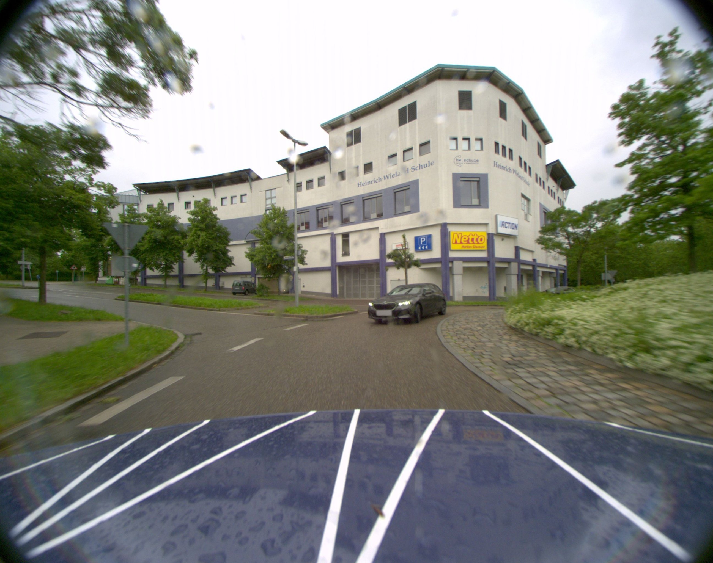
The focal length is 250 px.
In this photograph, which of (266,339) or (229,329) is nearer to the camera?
(266,339)

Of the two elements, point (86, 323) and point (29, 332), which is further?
point (86, 323)

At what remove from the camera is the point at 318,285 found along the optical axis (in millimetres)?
34305

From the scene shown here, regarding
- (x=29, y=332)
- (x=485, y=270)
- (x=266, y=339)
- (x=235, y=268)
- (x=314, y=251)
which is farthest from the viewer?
(x=235, y=268)

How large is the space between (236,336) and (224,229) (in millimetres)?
29451

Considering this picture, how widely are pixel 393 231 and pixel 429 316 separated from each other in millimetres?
20030

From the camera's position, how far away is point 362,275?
109 feet

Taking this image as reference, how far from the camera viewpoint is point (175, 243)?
34.9 metres

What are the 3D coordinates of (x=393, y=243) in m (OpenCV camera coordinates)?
(4.05, -4.65, 28.28)

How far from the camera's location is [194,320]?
12.5m

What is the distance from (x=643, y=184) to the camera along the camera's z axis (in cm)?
903

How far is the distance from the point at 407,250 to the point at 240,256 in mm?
28541

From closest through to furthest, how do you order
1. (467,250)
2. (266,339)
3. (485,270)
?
(266,339), (467,250), (485,270)

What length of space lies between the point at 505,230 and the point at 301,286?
2599cm

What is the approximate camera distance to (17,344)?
23.0 feet

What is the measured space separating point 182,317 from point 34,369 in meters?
9.40

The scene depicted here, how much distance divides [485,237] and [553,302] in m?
20.9

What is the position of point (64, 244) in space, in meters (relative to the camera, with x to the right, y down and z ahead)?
(-15.06, -2.04, 12.86)

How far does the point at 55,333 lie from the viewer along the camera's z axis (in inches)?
336

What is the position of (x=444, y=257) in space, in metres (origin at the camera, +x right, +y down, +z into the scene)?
(8.61, -2.62, 24.82)

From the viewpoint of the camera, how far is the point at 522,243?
2869 cm

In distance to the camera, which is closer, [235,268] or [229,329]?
[229,329]

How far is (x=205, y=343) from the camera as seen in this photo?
302 inches
